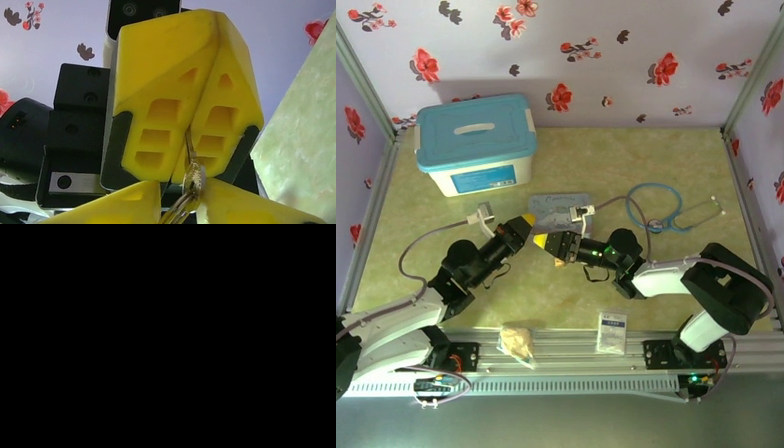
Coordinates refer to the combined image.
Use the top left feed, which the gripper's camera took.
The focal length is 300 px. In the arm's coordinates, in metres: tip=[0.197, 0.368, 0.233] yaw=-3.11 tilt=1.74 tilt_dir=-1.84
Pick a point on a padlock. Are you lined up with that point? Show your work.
Padlock: pixel (191, 184)
Spot straight below the gripper: (178, 192)
Error right in the picture ≈ 0.007 m
Error up in the picture ≈ -0.004 m
Picture right, in the arm's axes = (cos(yaw), sin(yaw)) = (cos(-3.11), sin(-3.11)) = (-1.000, -0.032)
Picture up, in the arm's axes = (-sin(yaw), cos(yaw)) = (0.032, -1.000)
Move = error right × picture right + error up × picture up = 0.007 × (-1.000, -0.032) + (-0.004) × (0.032, -1.000) = (-0.007, 0.004) m
Goal = tip + move = (0.197, 0.368) + (-0.007, 0.004) = (0.190, 0.372) m
Distance to move = √((-0.007)² + 0.004²) = 0.008 m
Lined up (within 0.02 m)? 0.008 < 0.02, so yes
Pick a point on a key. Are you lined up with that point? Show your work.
Key: pixel (189, 153)
Spot straight below the gripper: (178, 192)
Error right in the picture ≈ 0.012 m
Error up in the picture ≈ 0.006 m
Picture right, in the arm's axes = (cos(yaw), sin(yaw)) = (cos(-3.11), sin(-3.11)) = (-1.000, -0.032)
Picture up, in the arm's axes = (-sin(yaw), cos(yaw)) = (0.032, -1.000)
Move = error right × picture right + error up × picture up = 0.012 × (-1.000, -0.032) + 0.006 × (0.032, -1.000) = (-0.012, -0.006) m
Goal = tip + move = (0.197, 0.368) + (-0.012, -0.006) = (0.185, 0.362) m
Distance to move = √((-0.012)² + (-0.006)²) = 0.013 m
Lined up (within 0.02 m)? 0.013 < 0.02, so yes
